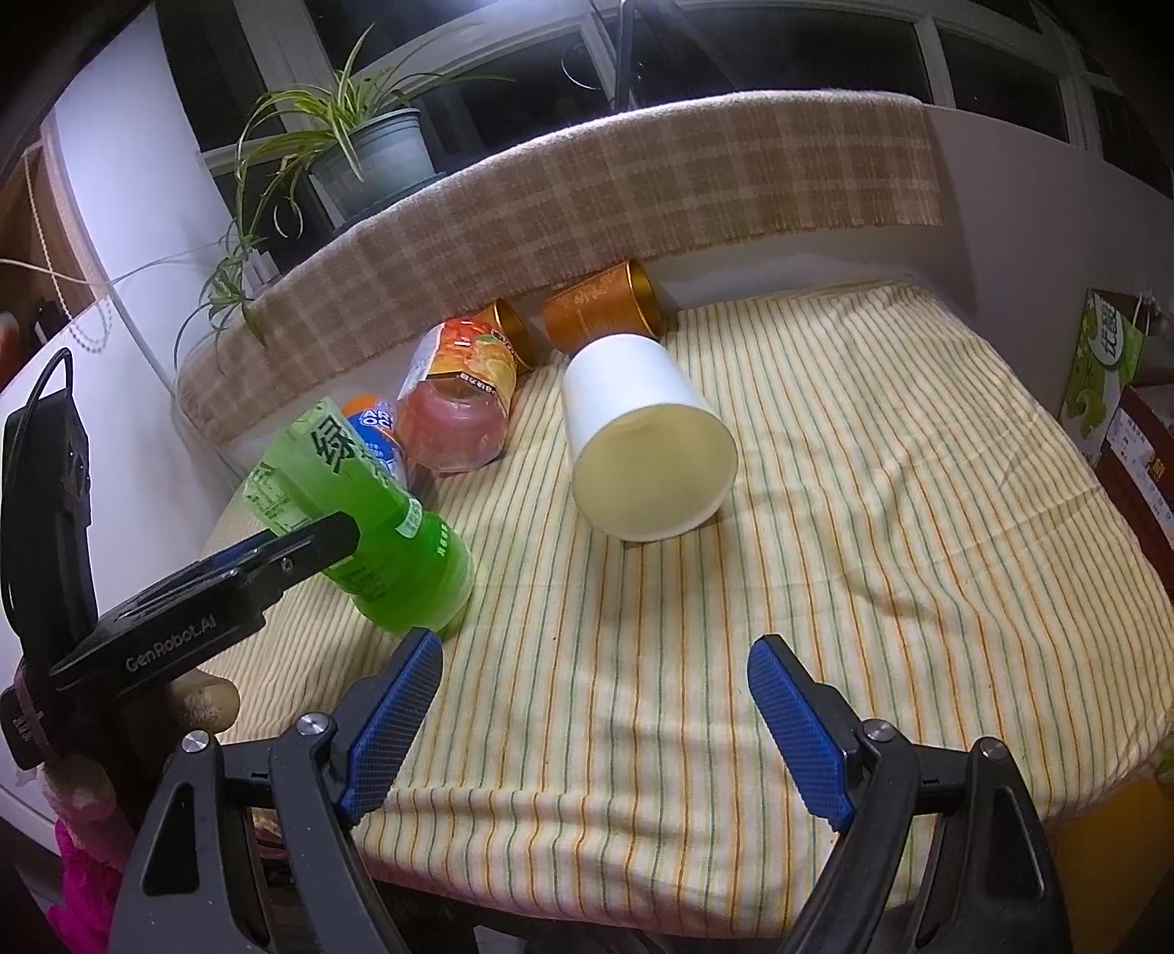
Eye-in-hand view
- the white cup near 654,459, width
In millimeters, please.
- My estimate is 67 mm.
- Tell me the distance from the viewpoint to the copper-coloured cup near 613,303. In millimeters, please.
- That's 327 mm.
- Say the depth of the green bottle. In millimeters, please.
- Close to 189 mm.
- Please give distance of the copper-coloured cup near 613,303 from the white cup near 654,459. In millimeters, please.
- Best guess: 198 mm.
